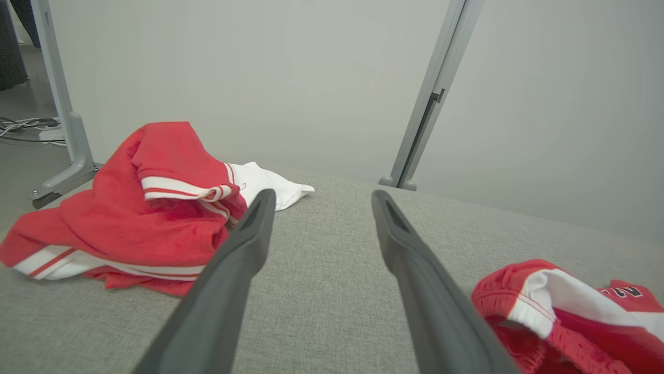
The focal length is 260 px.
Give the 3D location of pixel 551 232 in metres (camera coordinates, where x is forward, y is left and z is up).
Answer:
(0.385, -0.344, -0.082)

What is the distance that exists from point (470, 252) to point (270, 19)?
0.616m

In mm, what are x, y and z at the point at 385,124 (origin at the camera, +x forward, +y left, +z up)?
(669, -144, 148)

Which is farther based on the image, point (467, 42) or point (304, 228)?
point (467, 42)

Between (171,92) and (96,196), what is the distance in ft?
1.954

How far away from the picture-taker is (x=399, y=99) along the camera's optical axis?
63.6 cm

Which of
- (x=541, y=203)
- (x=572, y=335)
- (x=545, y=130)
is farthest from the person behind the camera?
(x=541, y=203)

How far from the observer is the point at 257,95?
661 mm

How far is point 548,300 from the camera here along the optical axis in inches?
6.34

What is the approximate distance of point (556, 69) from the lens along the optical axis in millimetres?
568

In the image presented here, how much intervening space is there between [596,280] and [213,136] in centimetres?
83.0

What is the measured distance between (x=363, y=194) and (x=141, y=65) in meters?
0.687

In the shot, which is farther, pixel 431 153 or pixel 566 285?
pixel 431 153

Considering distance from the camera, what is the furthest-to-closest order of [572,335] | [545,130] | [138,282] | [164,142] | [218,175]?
[545,130] > [218,175] > [164,142] > [138,282] > [572,335]

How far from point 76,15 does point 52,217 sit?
2.459 ft

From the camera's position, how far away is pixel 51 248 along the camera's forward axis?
18.1cm

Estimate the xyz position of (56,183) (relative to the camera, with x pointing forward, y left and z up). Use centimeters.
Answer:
(73.5, 84.0, -0.9)

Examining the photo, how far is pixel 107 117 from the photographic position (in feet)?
2.382

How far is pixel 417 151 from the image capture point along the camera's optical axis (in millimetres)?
701

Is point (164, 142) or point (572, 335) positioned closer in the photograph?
point (572, 335)

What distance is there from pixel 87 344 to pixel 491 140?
80.2cm

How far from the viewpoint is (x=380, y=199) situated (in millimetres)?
98

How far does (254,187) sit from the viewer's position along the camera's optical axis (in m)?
0.333
